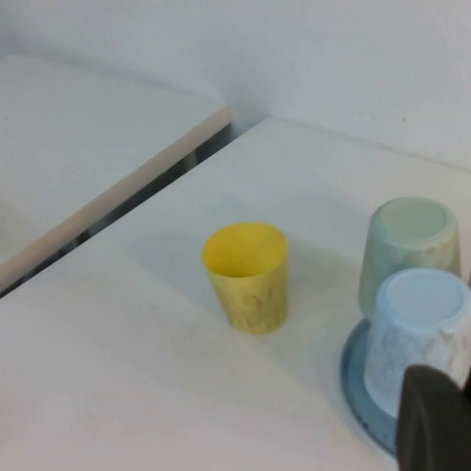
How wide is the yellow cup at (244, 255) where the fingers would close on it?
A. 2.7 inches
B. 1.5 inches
A
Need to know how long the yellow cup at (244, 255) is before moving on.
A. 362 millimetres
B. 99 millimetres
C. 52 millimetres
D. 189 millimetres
B
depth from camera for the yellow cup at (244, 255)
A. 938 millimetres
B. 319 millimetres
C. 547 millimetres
C
